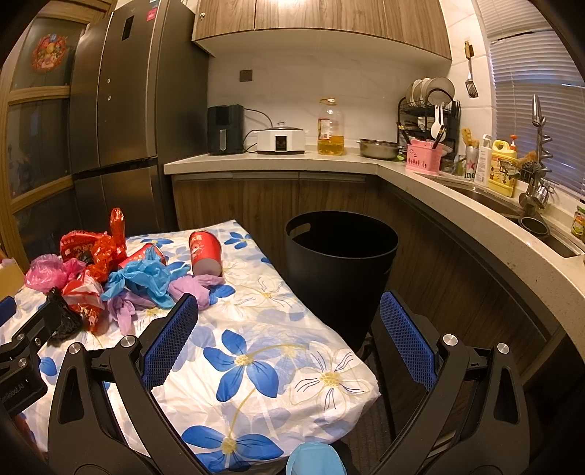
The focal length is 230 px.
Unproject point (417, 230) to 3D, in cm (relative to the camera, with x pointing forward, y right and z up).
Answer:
(58.5, 37.9, 0.8)

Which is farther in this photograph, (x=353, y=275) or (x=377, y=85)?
(x=377, y=85)

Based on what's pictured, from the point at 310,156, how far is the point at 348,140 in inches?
20.98

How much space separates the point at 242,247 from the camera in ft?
1.770

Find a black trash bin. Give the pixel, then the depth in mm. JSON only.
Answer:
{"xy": [339, 270], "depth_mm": 335}

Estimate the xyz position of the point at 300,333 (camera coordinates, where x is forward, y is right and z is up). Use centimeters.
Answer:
(27.9, 1.4, -13.5)

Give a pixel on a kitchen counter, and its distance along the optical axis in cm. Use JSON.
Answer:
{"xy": [456, 205], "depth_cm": 35.6}

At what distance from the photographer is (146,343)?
0.065 meters

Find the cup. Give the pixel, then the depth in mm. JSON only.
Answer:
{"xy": [205, 252], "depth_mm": 370}

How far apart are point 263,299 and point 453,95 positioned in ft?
4.596

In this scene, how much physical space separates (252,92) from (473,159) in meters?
1.366

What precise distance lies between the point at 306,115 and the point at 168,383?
1485mm

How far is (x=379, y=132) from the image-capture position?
132.3 cm

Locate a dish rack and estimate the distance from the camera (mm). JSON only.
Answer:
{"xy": [431, 110], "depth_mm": 887}

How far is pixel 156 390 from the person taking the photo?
0.177 meters

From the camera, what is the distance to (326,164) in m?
0.892

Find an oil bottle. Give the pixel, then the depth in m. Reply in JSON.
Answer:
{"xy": [330, 128], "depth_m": 1.141}

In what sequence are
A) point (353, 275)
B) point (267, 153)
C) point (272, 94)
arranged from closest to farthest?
point (353, 275)
point (267, 153)
point (272, 94)

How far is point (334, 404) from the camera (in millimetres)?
191

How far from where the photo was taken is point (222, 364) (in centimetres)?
23.1

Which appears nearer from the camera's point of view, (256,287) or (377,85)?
(256,287)

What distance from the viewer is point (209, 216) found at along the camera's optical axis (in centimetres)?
102.9
